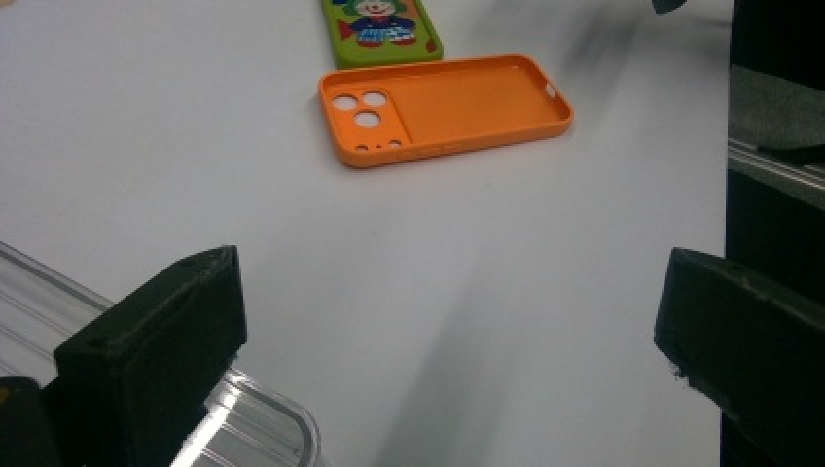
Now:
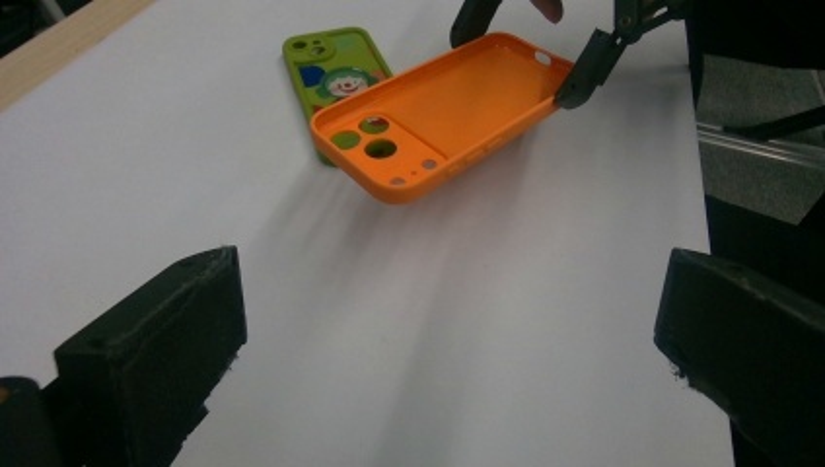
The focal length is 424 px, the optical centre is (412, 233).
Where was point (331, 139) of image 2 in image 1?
moved
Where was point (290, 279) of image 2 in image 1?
[290, 169]
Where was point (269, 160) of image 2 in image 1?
[286, 64]
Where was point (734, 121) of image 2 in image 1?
[770, 142]
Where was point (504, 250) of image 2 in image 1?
[511, 172]
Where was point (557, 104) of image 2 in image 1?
moved
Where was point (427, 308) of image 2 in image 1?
[423, 212]
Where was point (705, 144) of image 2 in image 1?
[736, 163]
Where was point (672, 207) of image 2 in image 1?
[691, 159]
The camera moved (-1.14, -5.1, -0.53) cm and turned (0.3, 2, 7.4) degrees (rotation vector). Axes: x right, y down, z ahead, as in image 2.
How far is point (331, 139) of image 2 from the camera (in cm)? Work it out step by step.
Match in image 1: it moved, so can't triangulate
Estimated depth ~ 21.8 cm
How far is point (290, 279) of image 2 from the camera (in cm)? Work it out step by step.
Match in image 1: (290, 169)
Lens distortion: small
With the camera's turn undone = (290, 169) rotated by (-0.3, -2, -7.4) degrees = (267, 188)
Disparity in y = 188 - 279 = -91 px
Pixels from centre = 188 - 233 = -45 px
Depth = (focal length * move down - pixels from centre * move ahead) / disparity = (424 * (-5.1) - (-45) * (-0.53)) / (-91) = (-2162.4 - 23.85) / (-91) = -2186.25 / (-91) = 24.0 cm
